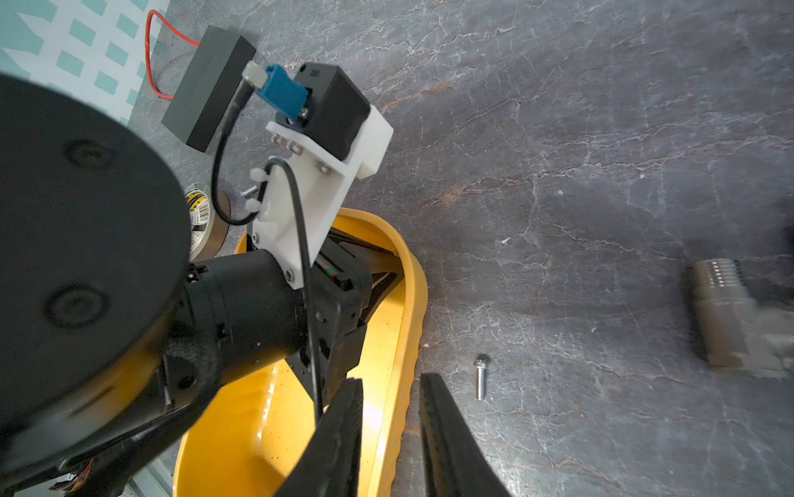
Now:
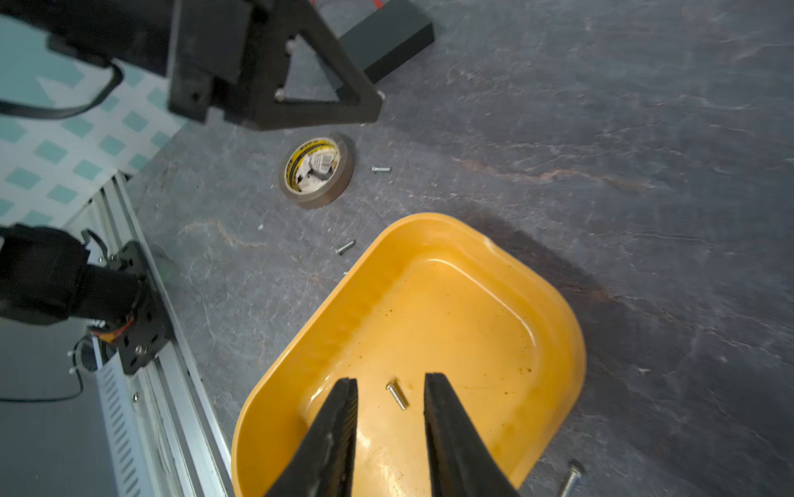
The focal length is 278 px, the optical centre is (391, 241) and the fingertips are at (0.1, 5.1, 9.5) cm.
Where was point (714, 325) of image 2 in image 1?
[544, 166]
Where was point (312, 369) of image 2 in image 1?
[244, 421]
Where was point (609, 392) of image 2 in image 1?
[486, 277]
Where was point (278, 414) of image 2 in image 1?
[231, 460]
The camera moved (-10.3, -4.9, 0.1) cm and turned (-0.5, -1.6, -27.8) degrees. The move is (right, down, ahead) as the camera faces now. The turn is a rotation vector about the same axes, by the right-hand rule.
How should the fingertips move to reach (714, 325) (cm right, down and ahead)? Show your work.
In image 1: (544, 166)
Lens distortion: small
Without the rotation = (544, 166) rotated by (0.5, 1.6, 27.8) degrees = (573, 246)
Disparity in x = 573 - 714 = -141 px
Pixels from centre = 573 - 391 = 182 px
Depth = (focal length × move right - pixels from centre × move ahead) / disparity = (278 × (-10.3) - 182 × 0.1) / (-141) = (-2863.4 - 18.2) / (-141) = -2881.6 / (-141) = 20.4 cm
Right of the camera ≈ 23.8 cm
Down from the camera ≈ 5.8 cm
Offset = (right, down, depth) - fingertips = (23.8, 5.8, 20.4) - (0.1, 5.1, 9.5) = (23.7, 0.7, 10.9) cm
If I closed now, would that point be between the fingertips? no
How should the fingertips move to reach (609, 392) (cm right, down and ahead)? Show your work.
In image 1: (486, 277)
Lens distortion: small
Without the rotation = (486, 277) rotated by (0.5, 1.6, 27.8) degrees = (467, 317)
Disparity in x = 467 - 609 = -142 px
Pixels from centre = 467 - 391 = 76 px
Depth = (focal length × move right - pixels from centre × move ahead) / disparity = (278 × (-10.3) - 76 × 0.1) / (-142) = (-2863.4 - 7.6) / (-142) = -2871 / (-142) = 20.2 cm
Right of the camera ≈ 15.9 cm
Down from the camera ≈ 10.3 cm
Offset = (right, down, depth) - fingertips = (15.9, 10.3, 20.2) - (0.1, 5.1, 9.5) = (15.8, 5.2, 10.7) cm
If I closed now, would that point be between the fingertips? no
